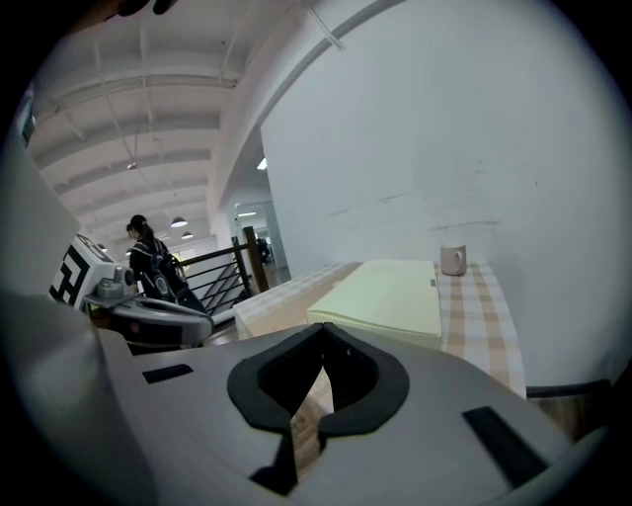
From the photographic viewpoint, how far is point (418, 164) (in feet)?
1.510

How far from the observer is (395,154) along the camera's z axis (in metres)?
0.508

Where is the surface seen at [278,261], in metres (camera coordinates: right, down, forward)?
(-1.504, 0.365, 5.165)

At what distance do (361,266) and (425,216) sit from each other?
0.316 m

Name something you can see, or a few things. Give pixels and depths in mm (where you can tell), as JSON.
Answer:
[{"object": "person", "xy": [147, 257]}, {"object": "box", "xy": [392, 296], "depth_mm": 268}]

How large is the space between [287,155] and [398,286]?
1119 millimetres

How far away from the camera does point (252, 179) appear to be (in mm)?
3897

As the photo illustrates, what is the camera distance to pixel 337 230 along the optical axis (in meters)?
0.840

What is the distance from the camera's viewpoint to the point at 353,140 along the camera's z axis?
613mm

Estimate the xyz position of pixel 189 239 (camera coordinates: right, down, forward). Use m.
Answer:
(-4.780, -0.414, 4.345)

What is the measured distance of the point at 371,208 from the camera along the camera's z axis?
25.75 inches

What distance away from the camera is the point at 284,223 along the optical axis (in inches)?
48.48

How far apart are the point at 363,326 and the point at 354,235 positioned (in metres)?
0.591

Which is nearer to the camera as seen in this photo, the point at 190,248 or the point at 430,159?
the point at 430,159

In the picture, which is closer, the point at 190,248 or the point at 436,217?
the point at 436,217

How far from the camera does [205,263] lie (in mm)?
2520

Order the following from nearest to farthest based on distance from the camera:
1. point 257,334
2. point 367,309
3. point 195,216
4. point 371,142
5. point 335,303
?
point 367,309
point 335,303
point 257,334
point 371,142
point 195,216

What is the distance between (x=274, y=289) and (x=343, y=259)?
1.379 ft
